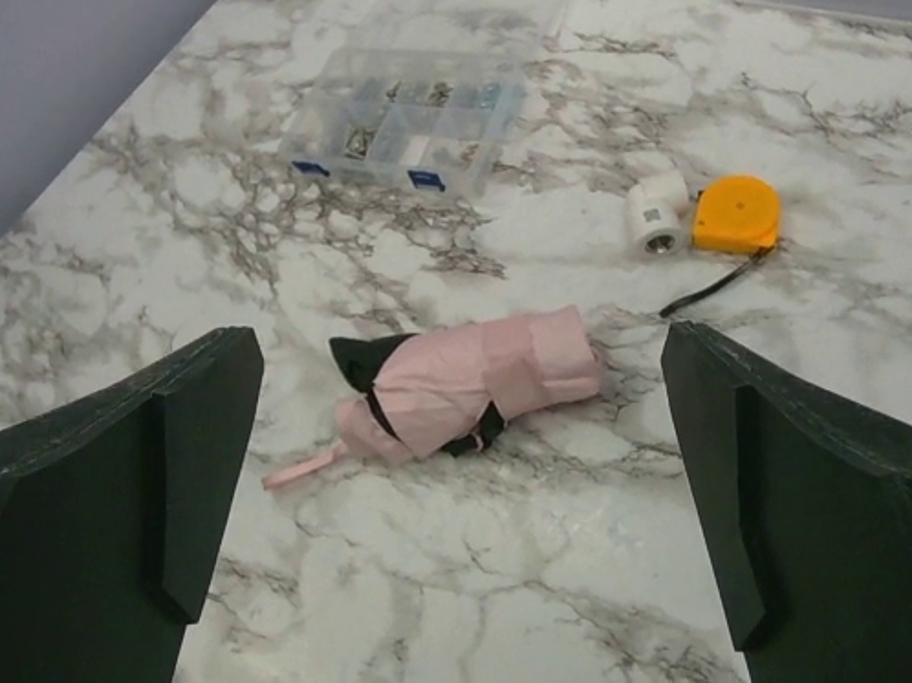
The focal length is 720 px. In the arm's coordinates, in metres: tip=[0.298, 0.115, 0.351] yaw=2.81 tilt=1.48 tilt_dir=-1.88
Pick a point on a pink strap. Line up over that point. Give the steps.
Pink strap: pixel (332, 455)
Where the gripper would land: (633, 596)
Error right in the picture: about -0.203 m
Error up in the picture: about 0.101 m
Picture right, in the arm's axes = (cos(yaw), sin(yaw)) = (cos(2.81), sin(2.81)) = (-0.946, 0.326)
Picture up, in the arm's axes = (-sin(yaw), cos(yaw)) = (-0.326, -0.946)
Move = error right * picture right + error up * picture up = -0.203 * (-0.946, 0.326) + 0.101 * (-0.326, -0.946) = (0.159, -0.162) m
Goal = tip + move = (0.298, 0.115) + (0.159, -0.162) = (0.457, -0.047) m
Length of the move = sqrt(0.159^2 + (-0.162)^2) = 0.227 m
Lined up to begin with (within 0.02 m)? 0.227 >= 0.02, so no
